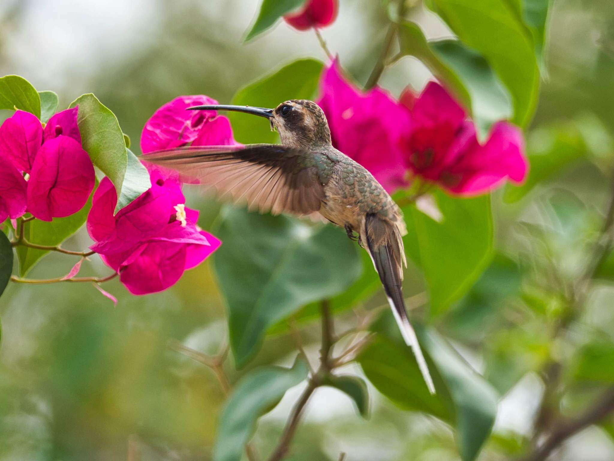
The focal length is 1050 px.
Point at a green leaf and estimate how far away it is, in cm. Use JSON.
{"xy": [276, 271], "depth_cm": 33.3}
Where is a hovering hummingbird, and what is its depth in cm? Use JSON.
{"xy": [307, 190], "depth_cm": 29.8}
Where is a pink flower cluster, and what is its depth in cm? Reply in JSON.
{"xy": [418, 137], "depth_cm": 34.1}
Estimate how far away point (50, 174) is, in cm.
24.1
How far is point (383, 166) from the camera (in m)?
0.33
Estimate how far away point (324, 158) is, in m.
0.30
